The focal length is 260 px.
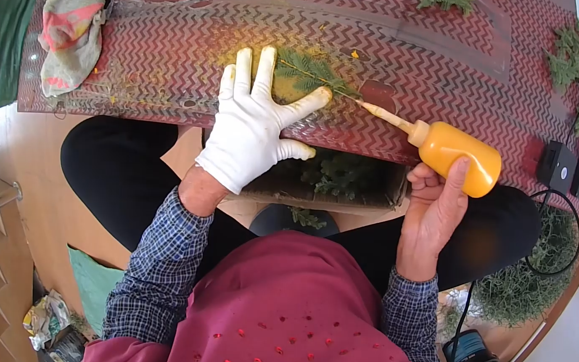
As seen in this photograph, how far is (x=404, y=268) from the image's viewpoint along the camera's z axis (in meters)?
0.289

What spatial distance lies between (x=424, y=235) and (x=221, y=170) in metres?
0.233

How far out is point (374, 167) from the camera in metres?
0.539

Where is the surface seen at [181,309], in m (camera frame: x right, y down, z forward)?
(-0.146, 0.171, 0.296)

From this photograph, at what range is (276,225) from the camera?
0.783 metres

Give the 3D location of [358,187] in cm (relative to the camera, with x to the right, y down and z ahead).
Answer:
(14.9, 1.4, 54.9)

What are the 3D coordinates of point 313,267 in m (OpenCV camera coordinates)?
(0.032, 0.116, 0.333)

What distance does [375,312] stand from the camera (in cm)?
35.6

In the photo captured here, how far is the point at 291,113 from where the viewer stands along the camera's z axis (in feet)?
0.936

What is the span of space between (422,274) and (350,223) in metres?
0.488

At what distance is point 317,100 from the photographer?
0.286 metres

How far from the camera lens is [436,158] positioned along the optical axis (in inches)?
9.93

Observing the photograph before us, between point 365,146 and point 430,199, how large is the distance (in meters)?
0.105

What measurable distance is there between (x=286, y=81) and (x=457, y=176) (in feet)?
0.747

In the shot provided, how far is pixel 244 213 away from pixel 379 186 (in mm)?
424

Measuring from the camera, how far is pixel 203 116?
12.71 inches

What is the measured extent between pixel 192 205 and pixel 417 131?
255 millimetres

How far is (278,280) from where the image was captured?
1.020 feet
